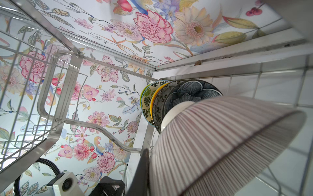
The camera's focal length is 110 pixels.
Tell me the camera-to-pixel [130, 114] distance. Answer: That's 33.1 in.
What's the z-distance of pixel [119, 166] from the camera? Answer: 34.1 in.
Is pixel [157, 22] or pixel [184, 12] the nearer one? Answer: Closer: pixel [184, 12]
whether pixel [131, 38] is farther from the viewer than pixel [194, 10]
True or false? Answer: True
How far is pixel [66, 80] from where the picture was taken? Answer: 13.0 in from the camera.
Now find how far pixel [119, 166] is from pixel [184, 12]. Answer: The distance is about 39.3 in.
